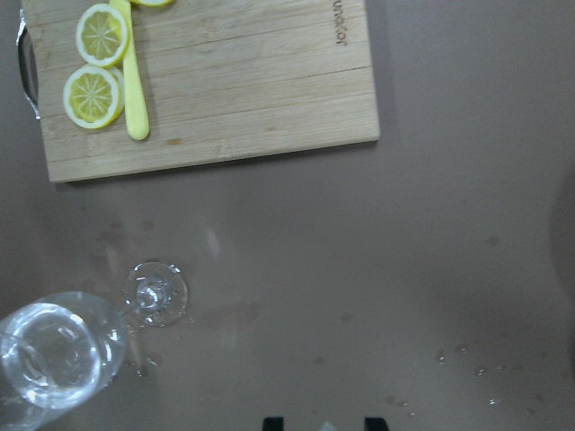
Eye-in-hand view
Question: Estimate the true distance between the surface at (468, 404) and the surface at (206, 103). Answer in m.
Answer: approximately 0.379 m

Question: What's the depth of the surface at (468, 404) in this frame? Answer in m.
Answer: approximately 0.394 m

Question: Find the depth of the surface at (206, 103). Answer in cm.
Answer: approximately 39.3 cm

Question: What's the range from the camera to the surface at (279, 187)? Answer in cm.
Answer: approximately 40.4 cm

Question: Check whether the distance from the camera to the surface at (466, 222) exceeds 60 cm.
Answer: no

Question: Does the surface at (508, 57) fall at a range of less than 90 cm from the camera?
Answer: yes

